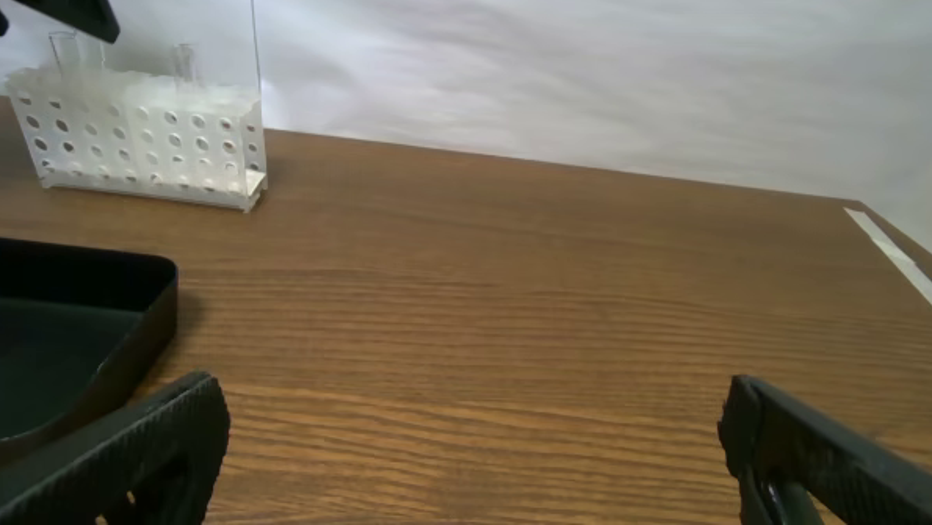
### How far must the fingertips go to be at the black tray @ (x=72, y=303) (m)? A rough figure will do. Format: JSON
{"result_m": 0.34}

